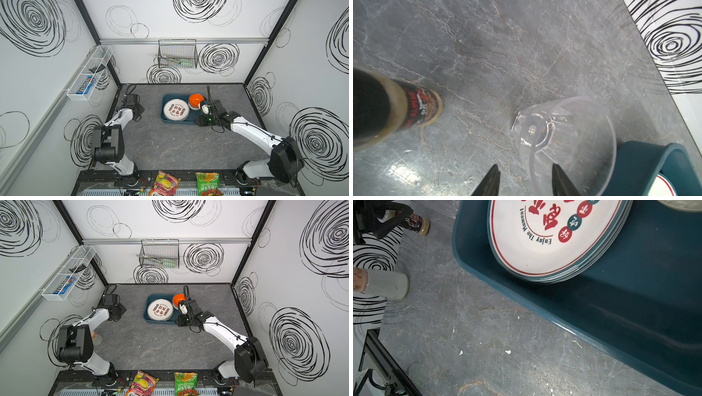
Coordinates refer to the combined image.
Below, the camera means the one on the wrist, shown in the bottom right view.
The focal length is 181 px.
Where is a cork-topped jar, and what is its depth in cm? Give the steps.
Location: (373, 283)
Opposite edges: (370, 294), (374, 269)
Apparent span = sqrt((374 - 370)^2 + (294 - 269)^2) = 25 px
Physical span ≈ 5.5 cm
Depth = focal length * physical span / apparent span = 181 * 5.5 / 25 = 39.8 cm
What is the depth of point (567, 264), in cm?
19.5
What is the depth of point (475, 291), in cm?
33.4
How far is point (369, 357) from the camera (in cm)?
54.3
